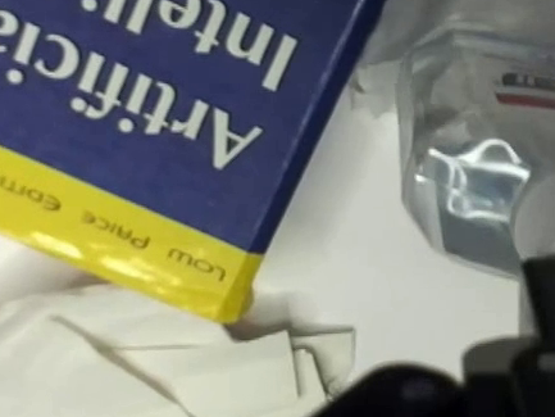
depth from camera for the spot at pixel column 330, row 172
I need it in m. 0.313 m.
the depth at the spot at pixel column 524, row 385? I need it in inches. 4.7 in.
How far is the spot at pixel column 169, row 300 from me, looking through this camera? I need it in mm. 283 mm.
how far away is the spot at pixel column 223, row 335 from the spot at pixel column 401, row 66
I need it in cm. 10.7 cm.
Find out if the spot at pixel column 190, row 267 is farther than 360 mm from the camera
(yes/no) No.
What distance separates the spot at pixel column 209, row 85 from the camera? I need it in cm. 26.0 cm.
